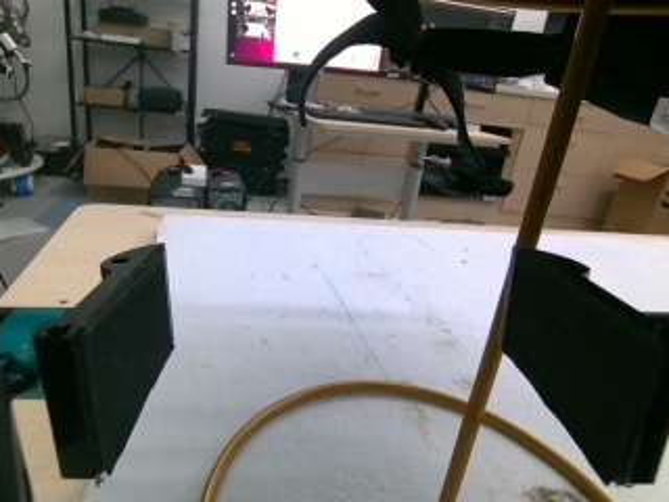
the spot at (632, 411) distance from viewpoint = 6.9 centimeters
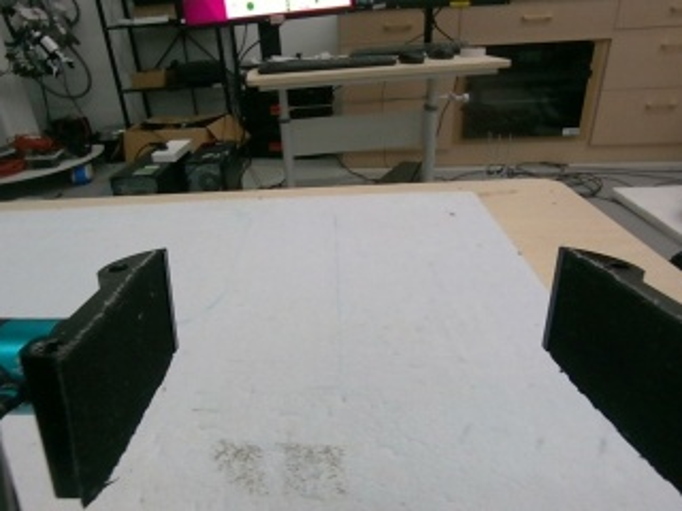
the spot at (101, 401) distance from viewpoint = 6.9 centimeters
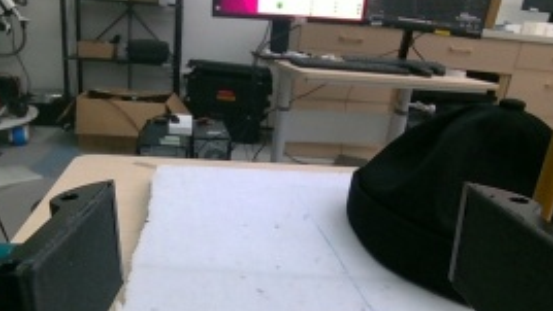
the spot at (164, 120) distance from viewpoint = 181.1 centimeters
